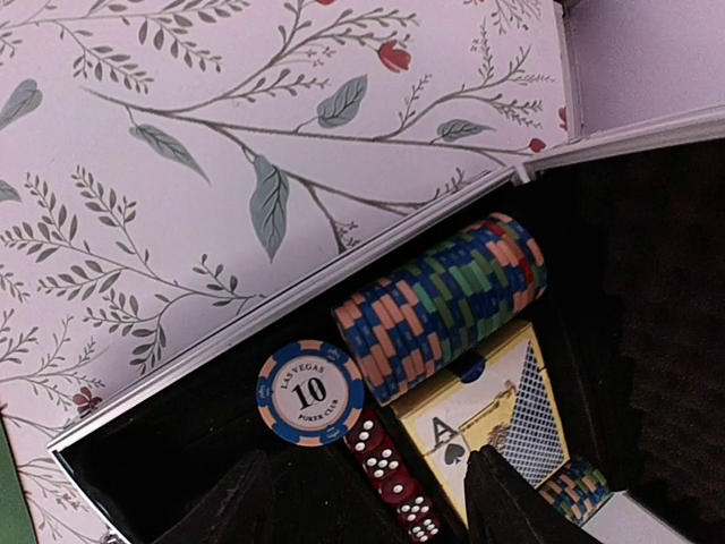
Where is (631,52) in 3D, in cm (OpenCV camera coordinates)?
(18.5, -15.0, 19.3)

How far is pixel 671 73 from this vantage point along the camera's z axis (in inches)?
6.51

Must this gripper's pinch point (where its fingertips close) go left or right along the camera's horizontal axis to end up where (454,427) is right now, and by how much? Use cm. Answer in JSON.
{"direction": "right", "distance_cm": 3.4}

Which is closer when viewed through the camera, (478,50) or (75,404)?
(75,404)

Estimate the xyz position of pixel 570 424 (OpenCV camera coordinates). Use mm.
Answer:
(99, 75, 158)

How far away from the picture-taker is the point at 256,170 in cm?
14.3

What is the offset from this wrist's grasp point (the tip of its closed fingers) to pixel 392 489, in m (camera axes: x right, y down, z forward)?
(0.010, 0.039, 0.049)

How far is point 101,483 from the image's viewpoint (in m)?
0.099

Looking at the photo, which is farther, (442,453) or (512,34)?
(512,34)

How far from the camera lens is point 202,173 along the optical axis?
0.451ft

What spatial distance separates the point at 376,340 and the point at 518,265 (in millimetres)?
56

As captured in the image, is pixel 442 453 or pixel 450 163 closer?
pixel 442 453

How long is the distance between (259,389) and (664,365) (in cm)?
16.1

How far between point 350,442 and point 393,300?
0.060 m

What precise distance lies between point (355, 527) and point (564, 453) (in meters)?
0.110

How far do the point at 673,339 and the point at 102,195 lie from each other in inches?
8.99

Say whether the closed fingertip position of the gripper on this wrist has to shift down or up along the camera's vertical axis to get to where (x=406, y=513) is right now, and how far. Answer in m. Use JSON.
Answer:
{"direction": "down", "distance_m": 0.054}

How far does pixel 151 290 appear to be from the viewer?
134 mm

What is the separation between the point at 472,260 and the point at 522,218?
0.096 ft

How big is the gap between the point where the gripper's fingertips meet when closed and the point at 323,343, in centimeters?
4.9

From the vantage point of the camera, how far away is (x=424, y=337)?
117mm

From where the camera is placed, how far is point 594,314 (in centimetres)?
14.2

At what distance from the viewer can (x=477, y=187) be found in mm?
135

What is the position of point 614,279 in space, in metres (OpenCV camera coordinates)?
(0.103, 0.004, 0.136)

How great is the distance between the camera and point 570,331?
0.465 feet
